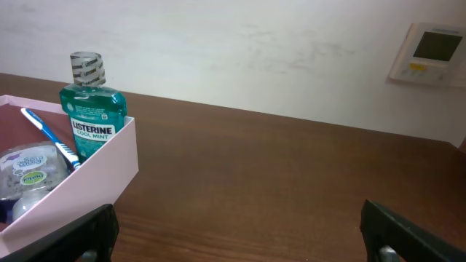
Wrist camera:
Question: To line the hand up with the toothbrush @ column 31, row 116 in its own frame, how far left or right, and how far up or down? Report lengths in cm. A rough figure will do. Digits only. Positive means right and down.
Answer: -28, 5

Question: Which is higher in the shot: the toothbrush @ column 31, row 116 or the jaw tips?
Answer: the toothbrush @ column 31, row 116

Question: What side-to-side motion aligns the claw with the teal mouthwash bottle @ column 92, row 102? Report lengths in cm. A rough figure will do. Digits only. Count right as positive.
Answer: -16

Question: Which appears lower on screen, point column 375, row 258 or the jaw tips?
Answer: point column 375, row 258

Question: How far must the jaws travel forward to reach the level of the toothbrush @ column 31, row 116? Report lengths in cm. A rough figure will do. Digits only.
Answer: 23

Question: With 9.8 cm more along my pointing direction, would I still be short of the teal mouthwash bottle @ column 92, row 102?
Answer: yep

